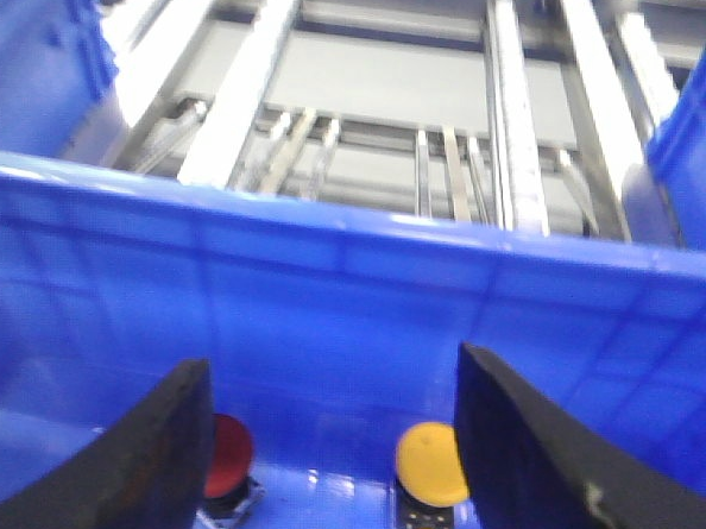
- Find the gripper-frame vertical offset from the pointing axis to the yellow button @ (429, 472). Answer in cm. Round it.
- 12 cm down.
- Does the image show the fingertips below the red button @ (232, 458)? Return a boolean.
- False.
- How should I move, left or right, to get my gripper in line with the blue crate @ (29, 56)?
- Left.
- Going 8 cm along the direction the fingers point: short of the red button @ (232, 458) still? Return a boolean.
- True
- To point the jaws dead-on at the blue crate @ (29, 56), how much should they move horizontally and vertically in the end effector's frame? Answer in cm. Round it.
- 22 cm left, then 4 cm up.
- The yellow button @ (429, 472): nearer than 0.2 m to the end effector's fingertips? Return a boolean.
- True
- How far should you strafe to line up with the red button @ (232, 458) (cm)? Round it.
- 4 cm left.
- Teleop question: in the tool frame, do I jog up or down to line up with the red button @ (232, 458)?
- Down.
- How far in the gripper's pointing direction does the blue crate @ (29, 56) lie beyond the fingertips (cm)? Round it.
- ~35 cm.
